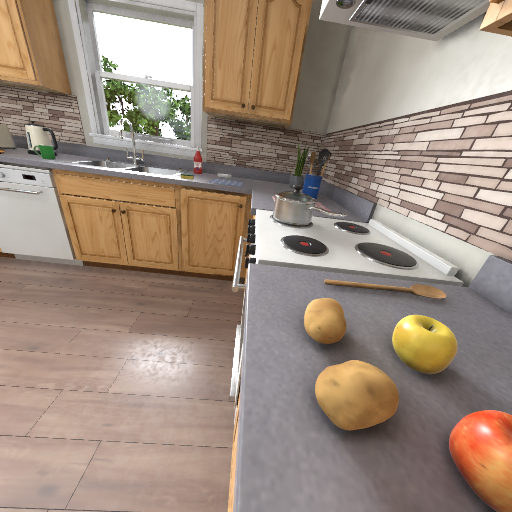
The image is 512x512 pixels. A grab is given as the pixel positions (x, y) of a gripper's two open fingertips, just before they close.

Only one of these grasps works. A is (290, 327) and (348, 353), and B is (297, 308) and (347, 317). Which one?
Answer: B

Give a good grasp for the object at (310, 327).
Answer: [[298, 312], [351, 335]]

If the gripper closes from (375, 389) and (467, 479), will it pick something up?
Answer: No

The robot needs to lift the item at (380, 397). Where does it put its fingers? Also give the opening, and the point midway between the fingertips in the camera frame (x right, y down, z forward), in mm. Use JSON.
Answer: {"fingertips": [[331, 364], [382, 438]], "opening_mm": 83, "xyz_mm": [112, 162, 245]}

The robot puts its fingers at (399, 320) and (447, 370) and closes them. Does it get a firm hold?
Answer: Yes

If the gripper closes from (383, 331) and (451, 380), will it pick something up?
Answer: No

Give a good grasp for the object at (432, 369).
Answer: [[389, 323], [459, 365]]

